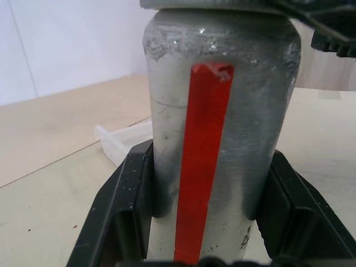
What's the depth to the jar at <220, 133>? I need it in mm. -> about 59 millimeters
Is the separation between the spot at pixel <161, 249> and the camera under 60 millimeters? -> no
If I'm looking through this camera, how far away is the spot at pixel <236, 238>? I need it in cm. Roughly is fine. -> about 8 centimeters
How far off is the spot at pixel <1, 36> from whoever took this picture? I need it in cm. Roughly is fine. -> about 51 centimeters
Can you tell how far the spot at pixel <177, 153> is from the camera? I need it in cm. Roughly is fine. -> about 7 centimeters
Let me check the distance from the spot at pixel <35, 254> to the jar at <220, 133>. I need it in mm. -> about 174 millimeters
